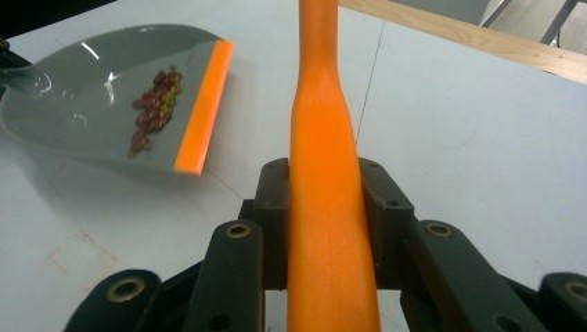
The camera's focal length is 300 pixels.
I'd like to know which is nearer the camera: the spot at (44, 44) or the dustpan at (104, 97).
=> The dustpan at (104, 97).
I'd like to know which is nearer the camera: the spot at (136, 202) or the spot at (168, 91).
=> The spot at (136, 202).
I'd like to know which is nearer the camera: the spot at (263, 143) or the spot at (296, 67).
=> The spot at (263, 143).
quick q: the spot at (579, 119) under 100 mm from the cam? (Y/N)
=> N.
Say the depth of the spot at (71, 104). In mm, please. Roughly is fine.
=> About 279 mm.
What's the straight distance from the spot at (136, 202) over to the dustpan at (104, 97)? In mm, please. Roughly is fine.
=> About 134 mm.
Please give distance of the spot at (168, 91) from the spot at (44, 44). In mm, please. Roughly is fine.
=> About 227 mm.
